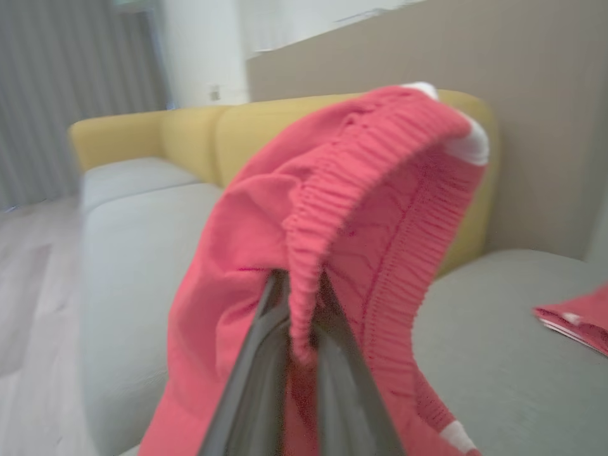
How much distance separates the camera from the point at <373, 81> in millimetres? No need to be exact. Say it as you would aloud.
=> one thousand fifteen millimetres
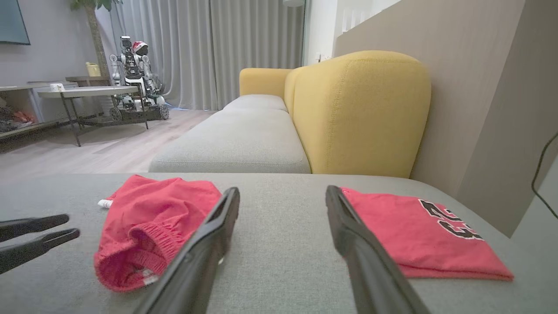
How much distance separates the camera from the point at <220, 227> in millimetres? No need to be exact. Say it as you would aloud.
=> eighty-seven millimetres
